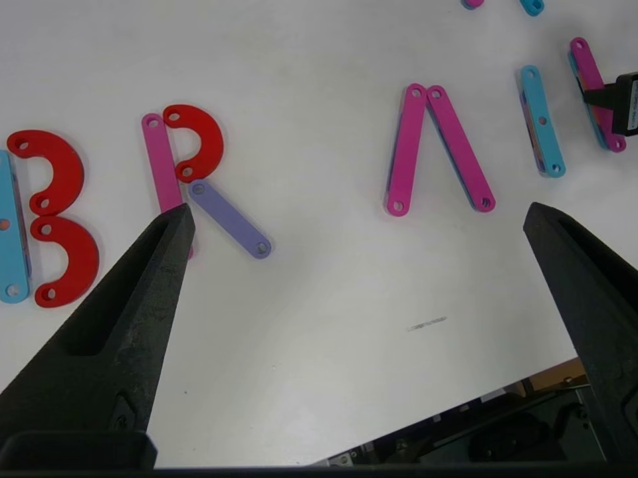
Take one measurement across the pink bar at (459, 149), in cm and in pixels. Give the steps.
Physical size ≈ 13.2 cm
Edges: (431, 87), (488, 211)
Size in pixels = √((488 - 431)² + (211 - 87)²) = 136 px
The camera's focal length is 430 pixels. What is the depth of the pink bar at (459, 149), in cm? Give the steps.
Depth = focal length × physical size / size in pixels = 430 × 13.2 / 136 = 41.7 cm
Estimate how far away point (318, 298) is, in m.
0.363
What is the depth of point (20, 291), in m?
0.315
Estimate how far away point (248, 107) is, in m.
0.385
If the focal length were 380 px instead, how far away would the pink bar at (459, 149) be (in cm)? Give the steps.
Depth = focal length × physical size / size in pixels = 380 × 13.2 / 136 = 36.9 cm
